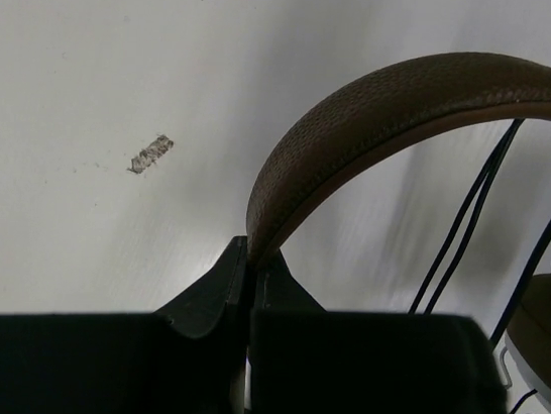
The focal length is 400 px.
[request] I need the actual distance from point column 432, row 237 to point column 48, row 203, not the on-screen one. I need it in centimeters. Return JSON.
[reply] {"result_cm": 23.5}
[request] 16 cm: is point column 548, row 28 farther than that from the camera? Return JSON.
[reply] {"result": true}
[request] what is distance of point column 47, row 295 to the camera
I need it in centimeters. Return JSON.
[reply] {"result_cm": 24.3}
[request] How far would I have to move to get from point column 107, row 194 to point column 41, row 246 in a straight line? I need it in centimeters. Return JSON.
[reply] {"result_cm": 5.3}
